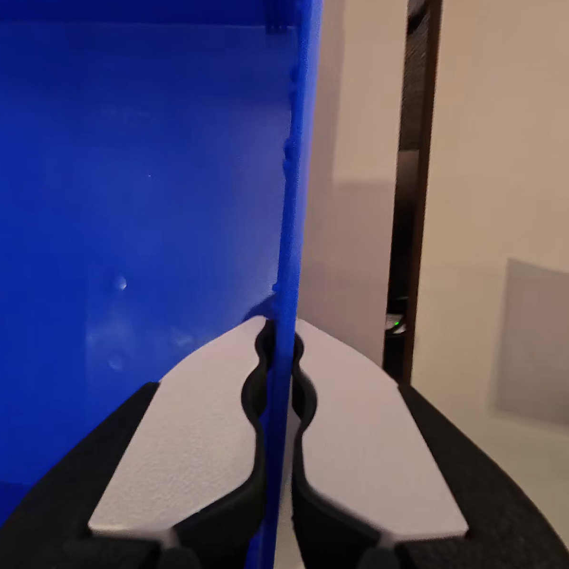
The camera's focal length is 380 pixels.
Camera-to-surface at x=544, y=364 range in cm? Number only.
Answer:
22
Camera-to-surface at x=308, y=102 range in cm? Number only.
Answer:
11
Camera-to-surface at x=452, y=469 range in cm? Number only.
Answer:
7
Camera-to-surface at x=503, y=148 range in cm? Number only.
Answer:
23
